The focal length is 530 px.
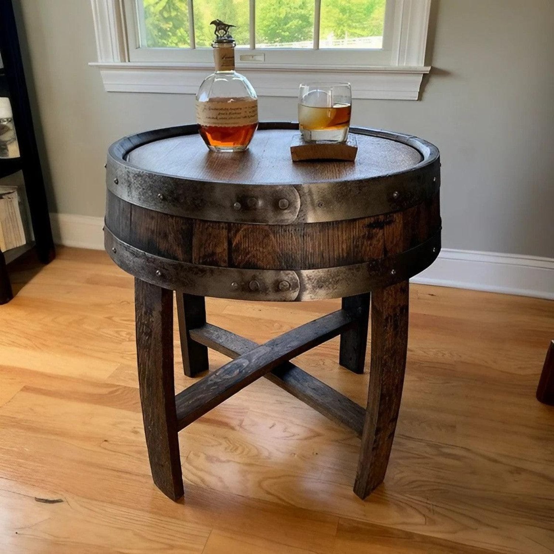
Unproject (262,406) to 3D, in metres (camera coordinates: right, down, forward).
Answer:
(-0.04, 0.33, 1.33)

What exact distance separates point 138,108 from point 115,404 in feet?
3.81

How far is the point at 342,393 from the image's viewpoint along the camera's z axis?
4.49 feet

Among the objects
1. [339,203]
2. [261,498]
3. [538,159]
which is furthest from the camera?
[538,159]

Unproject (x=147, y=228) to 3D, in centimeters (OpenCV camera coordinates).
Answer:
(-20, -8, 82)

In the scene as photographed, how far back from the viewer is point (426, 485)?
1.10 metres

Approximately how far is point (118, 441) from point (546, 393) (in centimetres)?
105

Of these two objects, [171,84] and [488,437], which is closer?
[488,437]

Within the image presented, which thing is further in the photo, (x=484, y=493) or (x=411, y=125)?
(x=411, y=125)

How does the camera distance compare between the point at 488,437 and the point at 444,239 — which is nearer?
the point at 488,437

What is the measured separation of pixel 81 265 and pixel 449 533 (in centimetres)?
166

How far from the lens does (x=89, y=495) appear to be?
1.07 m

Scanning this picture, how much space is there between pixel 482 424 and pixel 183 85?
147 centimetres

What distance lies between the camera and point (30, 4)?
1903 mm

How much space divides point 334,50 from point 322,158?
1.01m

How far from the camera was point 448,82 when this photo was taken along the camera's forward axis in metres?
1.68

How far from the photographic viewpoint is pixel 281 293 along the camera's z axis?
783 mm

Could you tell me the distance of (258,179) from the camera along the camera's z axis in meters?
0.81

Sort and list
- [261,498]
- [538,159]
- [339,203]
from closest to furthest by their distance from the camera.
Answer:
[339,203] → [261,498] → [538,159]

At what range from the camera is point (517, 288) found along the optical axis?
1862 mm

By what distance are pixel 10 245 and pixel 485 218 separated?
1.73 metres

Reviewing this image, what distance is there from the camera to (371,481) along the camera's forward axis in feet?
3.45

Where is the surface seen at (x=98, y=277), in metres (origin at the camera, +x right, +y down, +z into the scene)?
(-0.68, 0.00, 2.01)
